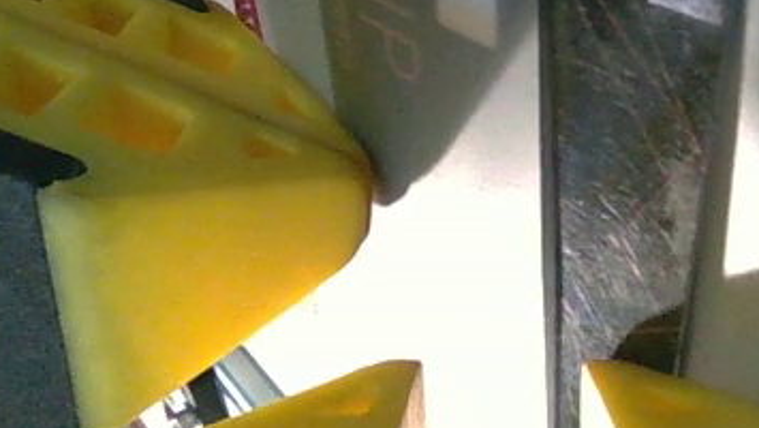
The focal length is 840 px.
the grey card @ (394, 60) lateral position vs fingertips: 1.3 centimetres to the left
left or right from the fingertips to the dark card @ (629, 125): Right
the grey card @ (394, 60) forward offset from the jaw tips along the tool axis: 2.3 centimetres
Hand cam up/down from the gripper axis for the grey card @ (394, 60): Up
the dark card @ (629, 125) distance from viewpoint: 7.6 centimetres
